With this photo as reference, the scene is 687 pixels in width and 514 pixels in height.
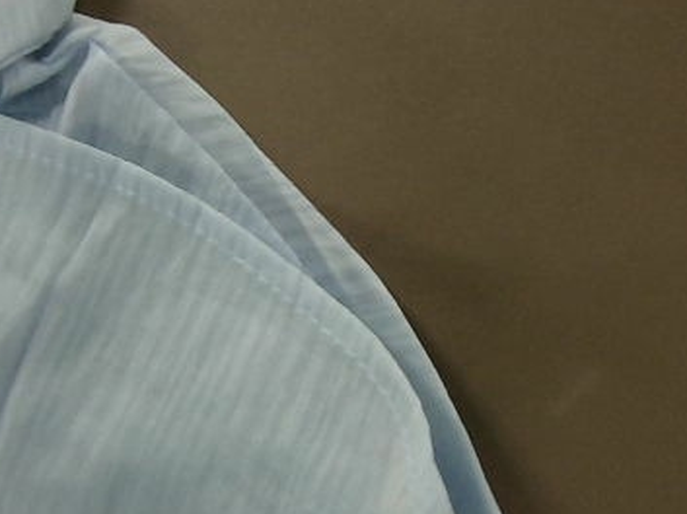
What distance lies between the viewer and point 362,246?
0.202 m

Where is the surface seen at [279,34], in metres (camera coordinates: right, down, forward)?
(-0.015, -0.051, 0.204)

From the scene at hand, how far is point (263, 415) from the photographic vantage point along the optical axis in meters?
0.189

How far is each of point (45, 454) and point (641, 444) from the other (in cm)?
12.8

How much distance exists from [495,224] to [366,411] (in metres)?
0.049

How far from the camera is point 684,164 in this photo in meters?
0.189

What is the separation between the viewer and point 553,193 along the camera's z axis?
194 millimetres

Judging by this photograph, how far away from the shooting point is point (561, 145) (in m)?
0.194

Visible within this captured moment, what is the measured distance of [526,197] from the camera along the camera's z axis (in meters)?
0.195

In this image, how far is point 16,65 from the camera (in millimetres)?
202

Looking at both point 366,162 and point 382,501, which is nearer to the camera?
point 382,501

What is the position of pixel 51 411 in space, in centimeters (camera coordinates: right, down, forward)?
(-6.4, 3.4, 19.8)

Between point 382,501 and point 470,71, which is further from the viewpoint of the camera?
point 470,71

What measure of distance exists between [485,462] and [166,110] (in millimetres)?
106

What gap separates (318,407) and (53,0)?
10.7 centimetres

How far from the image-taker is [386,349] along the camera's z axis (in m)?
0.184

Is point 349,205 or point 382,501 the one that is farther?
point 349,205

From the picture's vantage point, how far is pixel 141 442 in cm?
19.4

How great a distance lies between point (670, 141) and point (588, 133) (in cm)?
1.7

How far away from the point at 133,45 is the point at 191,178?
0.034 m

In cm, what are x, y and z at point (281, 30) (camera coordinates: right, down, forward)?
(-1.4, -5.2, 20.4)
